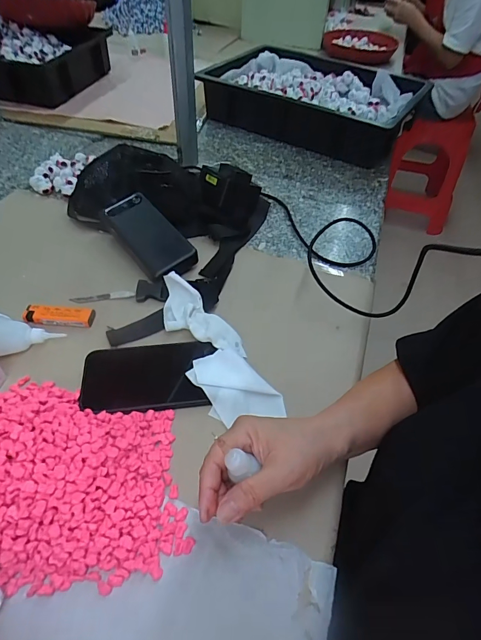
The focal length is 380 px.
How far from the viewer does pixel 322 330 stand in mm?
478

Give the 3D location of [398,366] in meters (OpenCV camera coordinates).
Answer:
(0.165, 0.049, 0.393)

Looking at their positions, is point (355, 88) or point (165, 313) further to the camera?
point (355, 88)

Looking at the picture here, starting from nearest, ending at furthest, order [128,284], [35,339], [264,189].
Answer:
[35,339] < [128,284] < [264,189]

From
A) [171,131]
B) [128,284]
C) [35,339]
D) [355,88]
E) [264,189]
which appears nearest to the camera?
[35,339]

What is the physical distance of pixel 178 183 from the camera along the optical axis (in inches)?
22.41

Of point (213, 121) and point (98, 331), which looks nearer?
point (98, 331)

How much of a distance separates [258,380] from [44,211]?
46.1cm

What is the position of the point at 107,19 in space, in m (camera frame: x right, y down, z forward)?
(-0.505, -1.138, 1.424)

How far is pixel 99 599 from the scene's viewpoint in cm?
28.2

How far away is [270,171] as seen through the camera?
750mm

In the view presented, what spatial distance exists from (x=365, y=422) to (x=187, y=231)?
38.1cm

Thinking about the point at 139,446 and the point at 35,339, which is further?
the point at 35,339

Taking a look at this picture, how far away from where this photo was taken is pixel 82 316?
1.500ft

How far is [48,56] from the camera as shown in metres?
0.901

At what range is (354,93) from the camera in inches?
34.69

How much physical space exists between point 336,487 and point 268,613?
0.374ft

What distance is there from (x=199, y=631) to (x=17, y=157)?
0.821 meters

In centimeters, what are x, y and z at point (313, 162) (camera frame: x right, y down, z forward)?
(15.3, -32.9, 78.5)

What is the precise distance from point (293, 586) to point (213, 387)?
0.184 meters

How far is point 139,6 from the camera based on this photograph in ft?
4.463

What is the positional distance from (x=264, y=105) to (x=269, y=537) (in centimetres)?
80.9

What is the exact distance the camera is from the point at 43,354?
0.424 m
